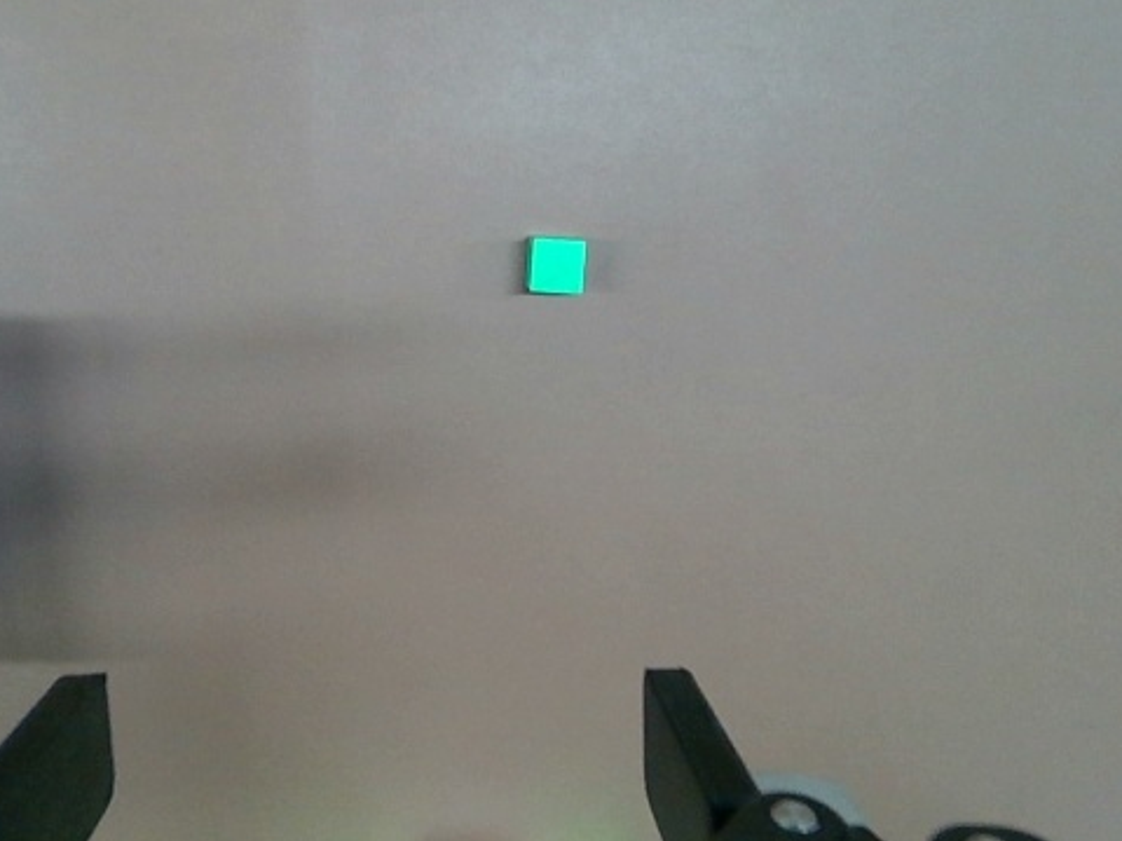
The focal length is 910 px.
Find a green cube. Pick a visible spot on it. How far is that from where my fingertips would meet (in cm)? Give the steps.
Where the fingertips would meet: pixel (379, 687), depth ~ 16.4 cm
Green cube: pixel (556, 270), depth ~ 59.9 cm
Forward = object depth - fingertip depth = 59.9 - 16.4 = 43.5 cm
Right of the fingertips ~ 8.8 cm
Down from the fingertips ~ -11.7 cm
Total distance = sqrt(forward**2 + right**2 + down**2) = sqrt(43.5**2 + 8.8**2 + (-11.7)**2) = 45.9 cm
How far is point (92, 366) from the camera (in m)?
0.652
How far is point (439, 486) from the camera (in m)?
0.665
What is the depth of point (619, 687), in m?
0.692
